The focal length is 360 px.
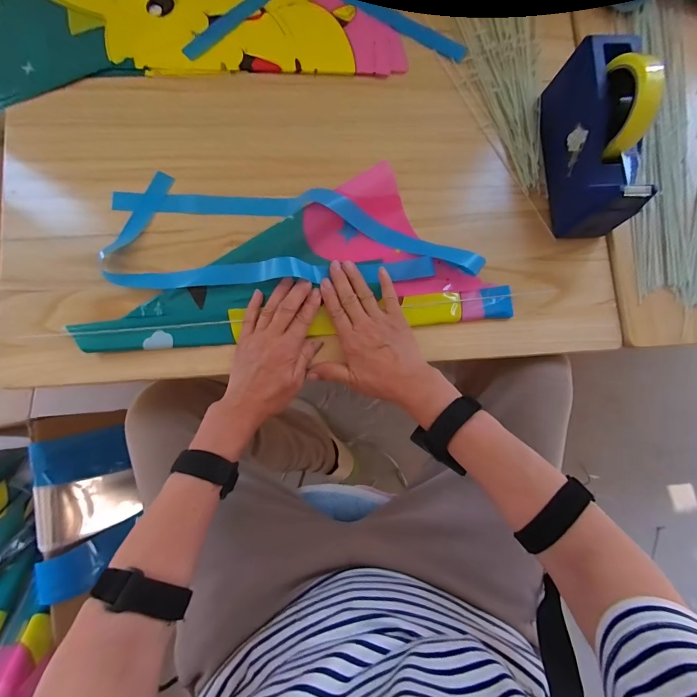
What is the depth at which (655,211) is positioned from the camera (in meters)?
0.472

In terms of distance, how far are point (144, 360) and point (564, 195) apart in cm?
55.5

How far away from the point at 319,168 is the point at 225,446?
1.262 ft

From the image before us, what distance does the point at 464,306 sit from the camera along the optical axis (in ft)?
1.475

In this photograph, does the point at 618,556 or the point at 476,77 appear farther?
the point at 476,77

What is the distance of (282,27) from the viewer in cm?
48.4

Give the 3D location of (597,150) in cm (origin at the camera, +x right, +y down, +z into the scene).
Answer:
(28.6, -22.8, 40.9)

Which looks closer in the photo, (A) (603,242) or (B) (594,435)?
(A) (603,242)

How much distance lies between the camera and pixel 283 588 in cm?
38.6

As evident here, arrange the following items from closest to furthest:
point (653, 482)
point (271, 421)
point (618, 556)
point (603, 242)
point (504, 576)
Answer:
point (618, 556) < point (504, 576) < point (603, 242) < point (271, 421) < point (653, 482)

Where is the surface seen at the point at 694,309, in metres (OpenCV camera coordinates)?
(0.449, -0.050, 0.462)

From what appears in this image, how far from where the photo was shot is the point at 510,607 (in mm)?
382

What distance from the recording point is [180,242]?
1.504ft

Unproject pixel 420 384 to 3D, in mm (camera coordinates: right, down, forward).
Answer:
(73, 37, 362)

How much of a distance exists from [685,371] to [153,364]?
4.302 ft

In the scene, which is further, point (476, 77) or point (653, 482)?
point (653, 482)

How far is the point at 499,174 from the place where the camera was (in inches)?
19.11

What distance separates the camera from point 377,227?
18.01 inches

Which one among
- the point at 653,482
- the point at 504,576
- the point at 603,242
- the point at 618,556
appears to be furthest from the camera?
the point at 653,482

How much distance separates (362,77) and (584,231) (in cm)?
35.9

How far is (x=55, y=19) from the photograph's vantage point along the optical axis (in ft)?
1.518

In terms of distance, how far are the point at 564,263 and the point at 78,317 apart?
2.036 ft

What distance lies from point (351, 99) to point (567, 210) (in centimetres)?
32.1
